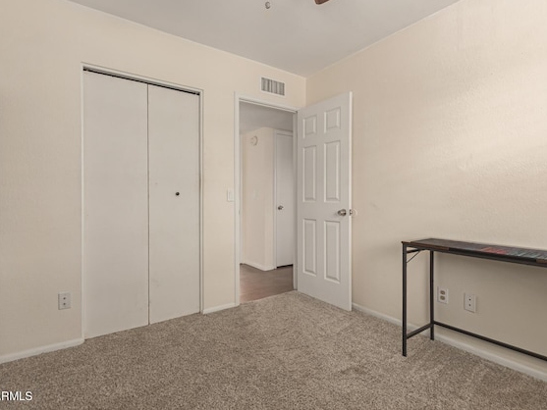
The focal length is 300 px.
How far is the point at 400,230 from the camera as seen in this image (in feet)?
8.17

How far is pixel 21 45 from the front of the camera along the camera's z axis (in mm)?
2001

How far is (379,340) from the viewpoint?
2233 mm

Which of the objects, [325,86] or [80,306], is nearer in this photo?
[80,306]

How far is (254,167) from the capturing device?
5.10 m

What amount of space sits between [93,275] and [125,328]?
51 centimetres

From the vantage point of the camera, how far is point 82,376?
1.81 metres

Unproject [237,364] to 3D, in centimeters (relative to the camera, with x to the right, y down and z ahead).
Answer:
(-23, 102, 193)

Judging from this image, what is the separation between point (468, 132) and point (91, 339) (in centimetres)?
309

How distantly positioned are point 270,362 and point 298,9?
8.09 feet

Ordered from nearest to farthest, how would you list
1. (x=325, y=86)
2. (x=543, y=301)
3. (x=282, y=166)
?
(x=543, y=301) < (x=325, y=86) < (x=282, y=166)

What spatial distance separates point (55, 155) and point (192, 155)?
1018 millimetres

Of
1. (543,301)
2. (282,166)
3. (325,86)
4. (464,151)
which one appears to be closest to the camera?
(543,301)

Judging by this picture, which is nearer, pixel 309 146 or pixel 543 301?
pixel 543 301

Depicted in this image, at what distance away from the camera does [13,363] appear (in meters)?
1.94

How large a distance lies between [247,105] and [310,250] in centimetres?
183

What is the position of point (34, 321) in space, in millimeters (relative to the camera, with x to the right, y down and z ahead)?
(-1605, 783, 2051)

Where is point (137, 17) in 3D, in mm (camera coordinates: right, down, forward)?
(-1040, -1445, 2335)

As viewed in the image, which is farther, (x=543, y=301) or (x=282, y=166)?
(x=282, y=166)

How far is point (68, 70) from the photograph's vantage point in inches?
84.8

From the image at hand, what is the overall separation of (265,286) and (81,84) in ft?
9.11

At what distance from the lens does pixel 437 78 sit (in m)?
2.23

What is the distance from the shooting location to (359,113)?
9.19 feet
